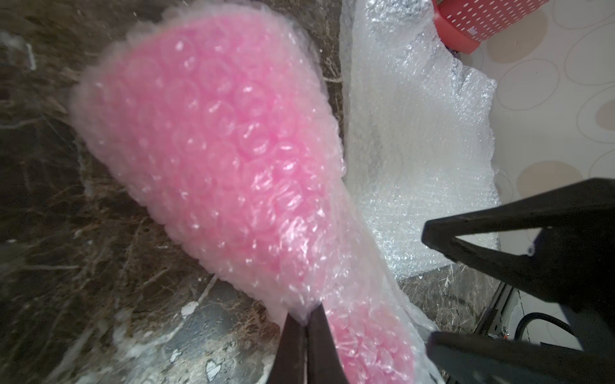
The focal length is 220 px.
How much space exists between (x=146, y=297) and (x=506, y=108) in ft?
2.519

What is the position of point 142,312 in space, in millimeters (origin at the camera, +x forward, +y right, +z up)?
(118, -89, -62)

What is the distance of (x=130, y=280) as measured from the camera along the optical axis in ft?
0.382

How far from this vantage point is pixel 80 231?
0.108 meters

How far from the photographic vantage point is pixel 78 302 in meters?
0.104

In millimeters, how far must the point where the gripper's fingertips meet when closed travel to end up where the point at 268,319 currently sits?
80

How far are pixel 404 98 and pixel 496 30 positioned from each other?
0.382m

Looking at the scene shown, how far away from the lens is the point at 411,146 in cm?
27.7

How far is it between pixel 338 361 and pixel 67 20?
0.198 metres

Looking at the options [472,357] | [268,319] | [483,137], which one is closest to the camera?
[472,357]

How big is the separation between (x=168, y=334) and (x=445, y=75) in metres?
0.435

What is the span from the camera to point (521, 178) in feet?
1.755

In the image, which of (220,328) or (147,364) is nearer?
(147,364)

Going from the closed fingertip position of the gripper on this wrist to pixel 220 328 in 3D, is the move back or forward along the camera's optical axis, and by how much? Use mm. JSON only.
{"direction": "forward", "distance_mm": 44}

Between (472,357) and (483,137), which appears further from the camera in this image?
(483,137)

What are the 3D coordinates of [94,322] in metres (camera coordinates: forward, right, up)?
(0.107, -0.104, -0.061)

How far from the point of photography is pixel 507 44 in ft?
1.709

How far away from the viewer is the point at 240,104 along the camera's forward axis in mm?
60

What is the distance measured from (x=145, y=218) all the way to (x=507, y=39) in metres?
0.789

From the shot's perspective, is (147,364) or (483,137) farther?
(483,137)

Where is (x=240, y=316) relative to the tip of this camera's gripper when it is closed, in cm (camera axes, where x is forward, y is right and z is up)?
(5.2, -4.4, -3.0)

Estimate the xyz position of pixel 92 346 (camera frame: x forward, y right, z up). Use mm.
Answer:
(105, -104, -71)

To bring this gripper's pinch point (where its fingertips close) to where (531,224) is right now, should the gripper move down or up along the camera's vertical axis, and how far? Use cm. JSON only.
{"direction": "up", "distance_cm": 3.6}

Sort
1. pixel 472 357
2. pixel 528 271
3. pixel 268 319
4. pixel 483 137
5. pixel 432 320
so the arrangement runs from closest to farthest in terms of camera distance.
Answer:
pixel 472 357
pixel 528 271
pixel 268 319
pixel 432 320
pixel 483 137

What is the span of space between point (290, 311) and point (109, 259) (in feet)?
0.337

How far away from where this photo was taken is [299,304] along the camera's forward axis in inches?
3.17

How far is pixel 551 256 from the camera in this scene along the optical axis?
0.111 meters
